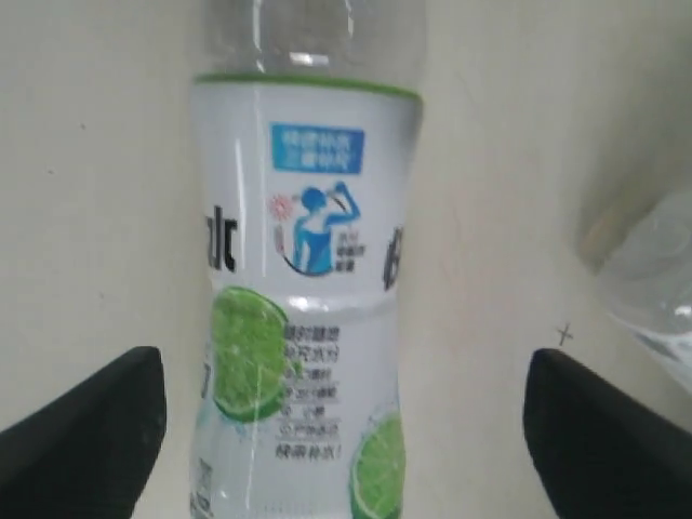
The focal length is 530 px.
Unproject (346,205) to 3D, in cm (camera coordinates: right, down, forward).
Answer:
(0.1, -0.9, 14.3)

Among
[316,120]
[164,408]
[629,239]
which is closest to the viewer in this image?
[164,408]

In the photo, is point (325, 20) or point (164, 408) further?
point (325, 20)

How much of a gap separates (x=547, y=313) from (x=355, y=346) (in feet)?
0.374

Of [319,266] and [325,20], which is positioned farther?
[325,20]

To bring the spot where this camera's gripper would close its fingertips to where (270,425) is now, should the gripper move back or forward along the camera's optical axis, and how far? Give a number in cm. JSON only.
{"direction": "forward", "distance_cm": 2.9}

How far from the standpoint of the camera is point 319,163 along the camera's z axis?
138mm

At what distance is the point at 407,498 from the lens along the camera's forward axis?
0.231 m

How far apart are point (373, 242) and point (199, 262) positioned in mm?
82

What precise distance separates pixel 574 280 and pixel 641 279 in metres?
0.036

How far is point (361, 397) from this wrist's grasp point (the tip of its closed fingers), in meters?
0.038

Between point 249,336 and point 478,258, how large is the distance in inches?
4.36

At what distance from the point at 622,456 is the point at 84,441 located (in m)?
0.077

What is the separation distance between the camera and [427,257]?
217 mm

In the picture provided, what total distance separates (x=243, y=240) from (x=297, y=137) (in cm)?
3.2

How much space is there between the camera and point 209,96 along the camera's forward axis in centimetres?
14.5

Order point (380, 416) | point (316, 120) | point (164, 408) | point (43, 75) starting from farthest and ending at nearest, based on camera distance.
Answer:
1. point (43, 75)
2. point (380, 416)
3. point (316, 120)
4. point (164, 408)

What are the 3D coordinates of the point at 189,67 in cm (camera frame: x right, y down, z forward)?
(-5.5, -6.1, 19.2)

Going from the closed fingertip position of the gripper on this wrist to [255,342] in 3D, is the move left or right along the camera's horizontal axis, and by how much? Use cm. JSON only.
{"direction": "left", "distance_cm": 2.6}

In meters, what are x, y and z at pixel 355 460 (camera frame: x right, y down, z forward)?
(0.003, 0.064, 0.154)

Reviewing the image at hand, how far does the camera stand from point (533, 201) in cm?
22.1

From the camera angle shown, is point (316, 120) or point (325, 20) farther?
point (325, 20)

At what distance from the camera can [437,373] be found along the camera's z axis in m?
0.225

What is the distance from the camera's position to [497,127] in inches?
8.44

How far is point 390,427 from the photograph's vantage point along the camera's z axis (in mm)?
165

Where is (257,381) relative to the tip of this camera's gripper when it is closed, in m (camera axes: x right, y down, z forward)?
(-0.026, 0.006, 0.029)

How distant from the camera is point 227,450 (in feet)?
0.506
